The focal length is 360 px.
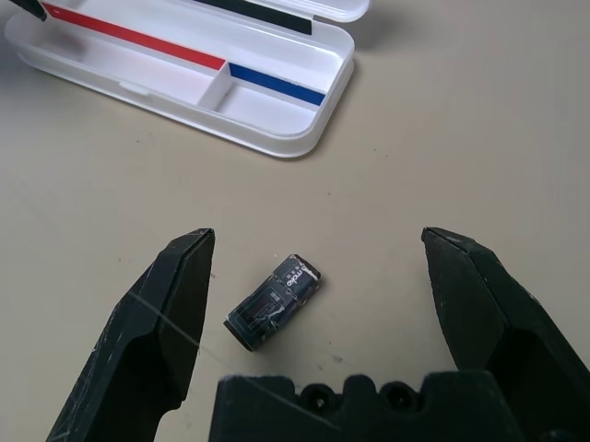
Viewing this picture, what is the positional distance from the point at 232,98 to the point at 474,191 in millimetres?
139

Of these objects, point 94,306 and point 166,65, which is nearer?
point 94,306

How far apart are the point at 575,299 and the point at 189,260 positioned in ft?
0.537

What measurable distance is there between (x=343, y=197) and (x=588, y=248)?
0.374 feet

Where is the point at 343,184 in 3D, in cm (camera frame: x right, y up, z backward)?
(2.7, 1.8, -18.4)

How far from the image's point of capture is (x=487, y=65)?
0.212 metres

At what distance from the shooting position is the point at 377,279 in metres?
0.164

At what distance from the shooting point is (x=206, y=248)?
112mm

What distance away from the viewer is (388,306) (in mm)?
159

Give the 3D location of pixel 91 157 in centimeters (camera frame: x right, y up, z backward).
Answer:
(-10.4, 3.4, -19.2)

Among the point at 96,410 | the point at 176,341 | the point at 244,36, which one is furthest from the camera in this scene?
the point at 244,36

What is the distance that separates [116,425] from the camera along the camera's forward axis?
0.066m

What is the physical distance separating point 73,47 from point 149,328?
8.90 inches

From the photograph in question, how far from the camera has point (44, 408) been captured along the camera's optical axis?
14.4 centimetres

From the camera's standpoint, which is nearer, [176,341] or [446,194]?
[176,341]

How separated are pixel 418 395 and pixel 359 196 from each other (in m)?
0.127

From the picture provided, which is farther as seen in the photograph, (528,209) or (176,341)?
(528,209)

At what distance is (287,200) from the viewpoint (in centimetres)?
18.2

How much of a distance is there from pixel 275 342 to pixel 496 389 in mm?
105

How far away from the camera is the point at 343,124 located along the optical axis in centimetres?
19.9

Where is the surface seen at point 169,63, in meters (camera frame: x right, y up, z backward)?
(-0.072, 0.095, -0.219)

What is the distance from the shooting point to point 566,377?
0.066 metres

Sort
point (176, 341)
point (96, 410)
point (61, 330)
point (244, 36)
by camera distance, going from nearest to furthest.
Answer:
point (96, 410) < point (176, 341) < point (61, 330) < point (244, 36)
